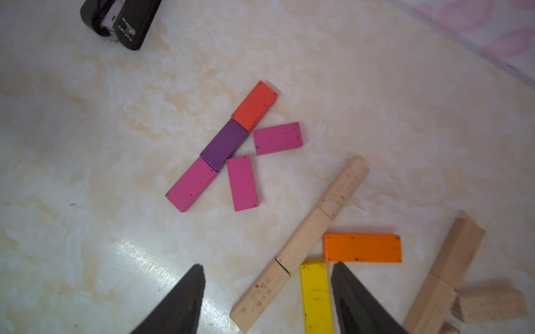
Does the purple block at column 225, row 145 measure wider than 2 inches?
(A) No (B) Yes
A
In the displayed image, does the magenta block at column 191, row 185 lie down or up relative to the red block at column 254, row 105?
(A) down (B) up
A
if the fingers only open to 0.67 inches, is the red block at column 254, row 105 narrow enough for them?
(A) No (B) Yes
A
